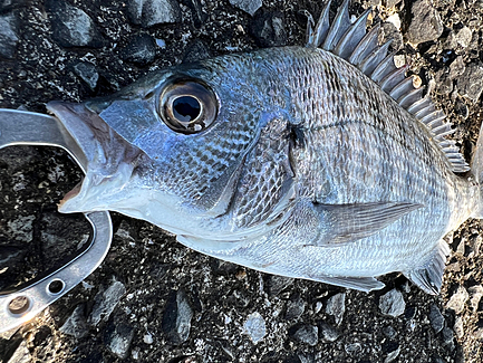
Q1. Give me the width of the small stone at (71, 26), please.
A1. 2.1 centimeters

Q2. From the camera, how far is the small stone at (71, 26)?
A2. 24.5 centimeters

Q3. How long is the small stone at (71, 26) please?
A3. 3.5 centimeters

